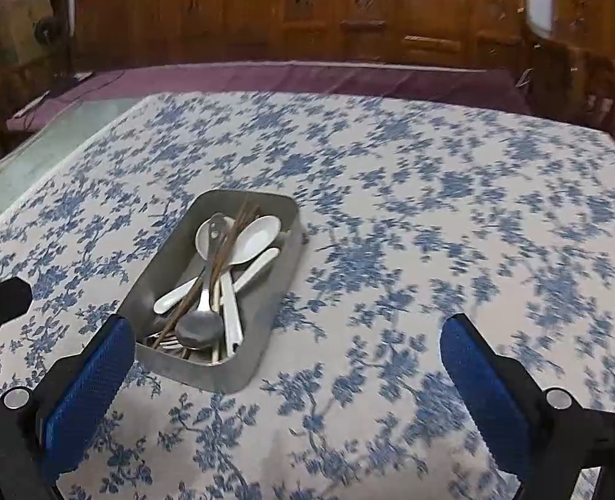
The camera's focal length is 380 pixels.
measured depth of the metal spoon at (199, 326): 31.2 centimetres
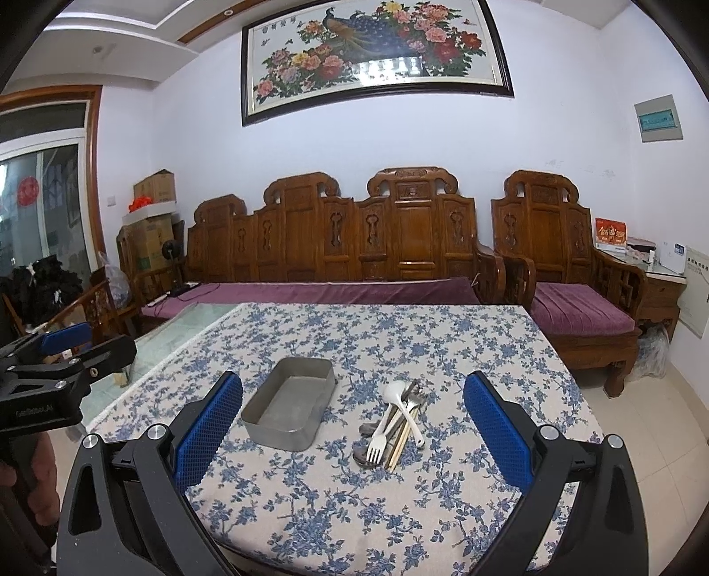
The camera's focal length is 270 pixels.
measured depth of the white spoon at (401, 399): 47.0 centimetres
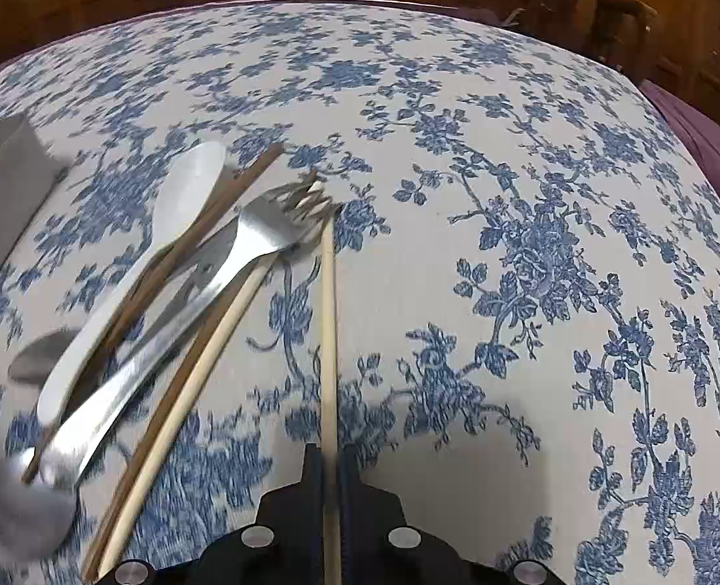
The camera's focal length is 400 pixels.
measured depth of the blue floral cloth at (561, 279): 17.7 centimetres
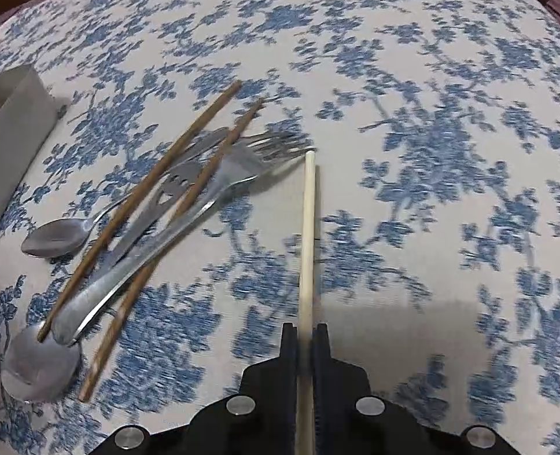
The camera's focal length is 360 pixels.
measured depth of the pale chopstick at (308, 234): 16.5 centimetres
